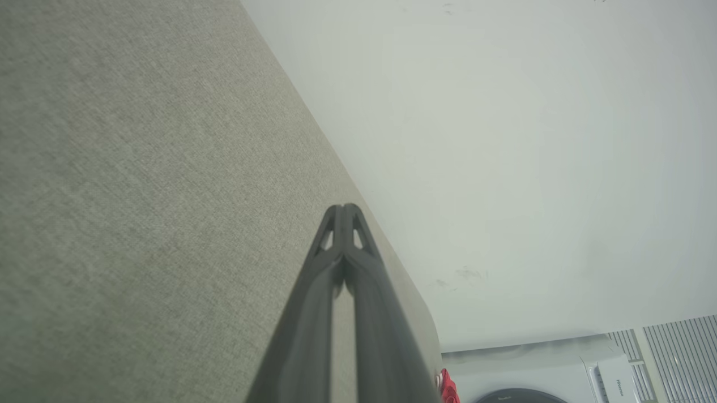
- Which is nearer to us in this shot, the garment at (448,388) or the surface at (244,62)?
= surface at (244,62)
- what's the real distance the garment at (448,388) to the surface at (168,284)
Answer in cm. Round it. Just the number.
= 56
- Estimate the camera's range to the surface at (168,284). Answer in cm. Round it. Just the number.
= 15
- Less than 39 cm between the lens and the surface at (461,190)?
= no
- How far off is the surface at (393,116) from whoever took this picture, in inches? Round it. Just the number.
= 24
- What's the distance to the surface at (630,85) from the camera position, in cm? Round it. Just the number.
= 52
